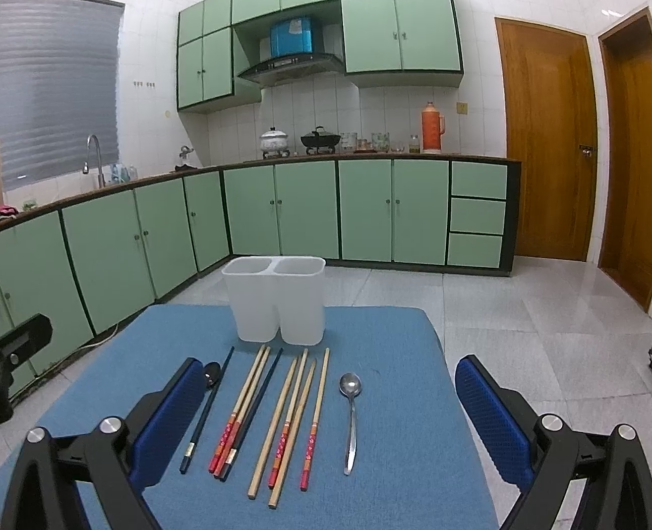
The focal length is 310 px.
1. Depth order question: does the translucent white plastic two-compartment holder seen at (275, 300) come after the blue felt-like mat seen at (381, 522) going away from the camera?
yes
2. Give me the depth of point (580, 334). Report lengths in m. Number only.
1.13
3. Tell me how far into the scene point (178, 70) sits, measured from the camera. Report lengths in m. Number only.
2.14
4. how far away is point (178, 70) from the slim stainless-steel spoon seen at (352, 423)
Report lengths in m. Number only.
2.97
